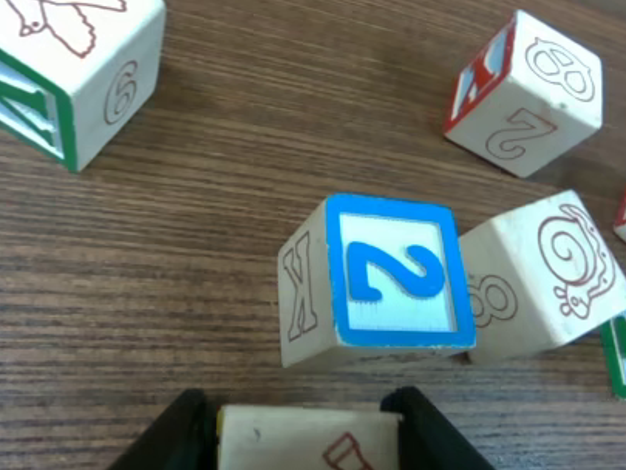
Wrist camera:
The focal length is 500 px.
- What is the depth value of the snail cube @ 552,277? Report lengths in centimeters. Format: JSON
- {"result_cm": 11.5}
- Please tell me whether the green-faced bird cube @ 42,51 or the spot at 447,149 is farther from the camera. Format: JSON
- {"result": "spot at 447,149"}
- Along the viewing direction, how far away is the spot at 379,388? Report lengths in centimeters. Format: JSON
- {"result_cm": 12.3}
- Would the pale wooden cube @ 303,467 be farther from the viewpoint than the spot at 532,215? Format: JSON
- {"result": false}
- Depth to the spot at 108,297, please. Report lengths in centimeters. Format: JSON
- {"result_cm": 10.8}
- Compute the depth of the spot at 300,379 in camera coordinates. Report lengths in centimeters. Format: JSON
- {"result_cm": 11.6}
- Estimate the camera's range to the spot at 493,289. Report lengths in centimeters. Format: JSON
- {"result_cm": 11.8}
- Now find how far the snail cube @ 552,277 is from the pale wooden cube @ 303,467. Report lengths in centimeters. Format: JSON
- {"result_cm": 7.2}
